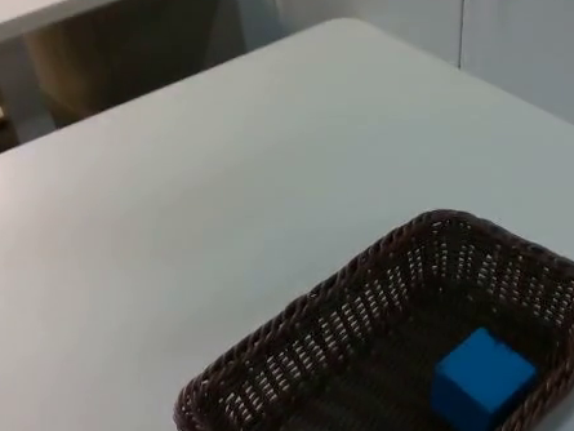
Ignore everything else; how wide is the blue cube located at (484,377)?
It's about 5.4 cm across.

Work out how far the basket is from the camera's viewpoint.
Estimated at 60.3 cm.

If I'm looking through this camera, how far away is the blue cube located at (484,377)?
Roughly 52.2 cm from the viewpoint.

